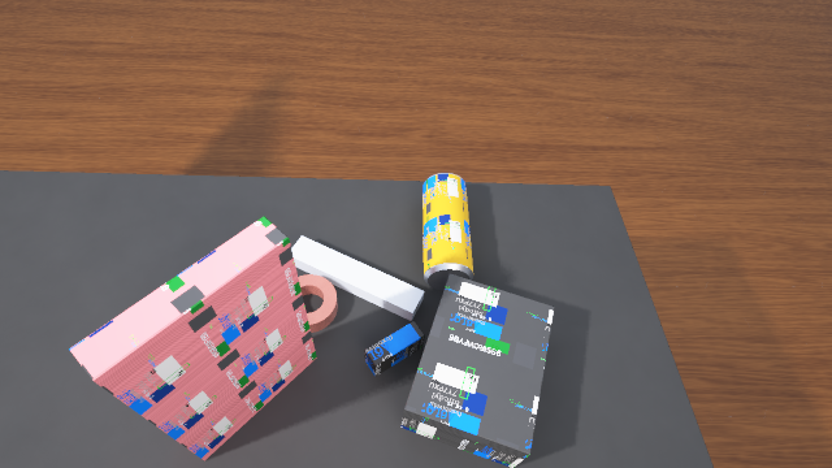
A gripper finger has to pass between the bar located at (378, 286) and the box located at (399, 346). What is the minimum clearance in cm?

1.3 cm.

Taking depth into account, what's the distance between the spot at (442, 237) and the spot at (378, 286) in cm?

8.5 cm.

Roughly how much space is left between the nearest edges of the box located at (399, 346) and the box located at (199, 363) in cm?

4.7 cm.

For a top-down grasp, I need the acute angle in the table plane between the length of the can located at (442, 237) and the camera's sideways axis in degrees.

90 deg.

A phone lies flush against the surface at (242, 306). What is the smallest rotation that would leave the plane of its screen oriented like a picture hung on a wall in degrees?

0 deg.

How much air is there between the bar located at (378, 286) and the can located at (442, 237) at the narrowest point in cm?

1.1 cm.

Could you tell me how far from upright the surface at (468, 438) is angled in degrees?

1 deg.

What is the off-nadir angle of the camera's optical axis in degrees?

36 deg.

